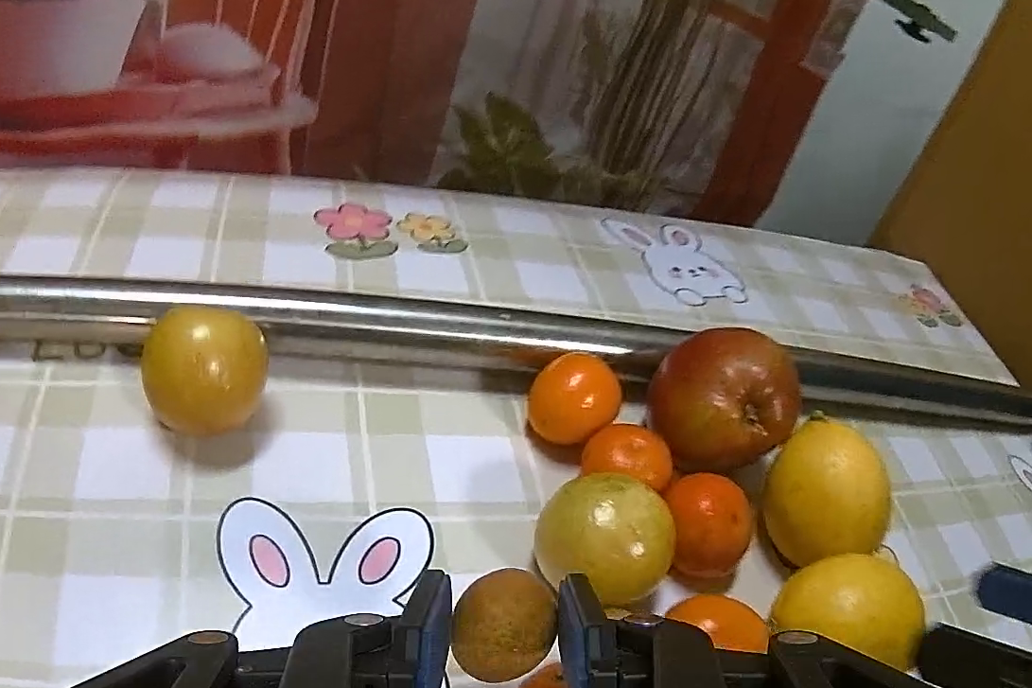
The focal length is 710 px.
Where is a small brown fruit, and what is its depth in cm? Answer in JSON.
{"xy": [502, 613], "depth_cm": 13.8}
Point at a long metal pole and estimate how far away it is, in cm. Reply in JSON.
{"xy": [419, 326], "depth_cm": 27.9}
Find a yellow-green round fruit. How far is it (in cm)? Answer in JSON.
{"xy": [603, 538], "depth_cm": 21.9}
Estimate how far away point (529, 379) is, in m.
0.31
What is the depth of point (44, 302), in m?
0.23
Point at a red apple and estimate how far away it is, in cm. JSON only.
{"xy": [724, 396], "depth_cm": 26.0}
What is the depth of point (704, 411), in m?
0.26
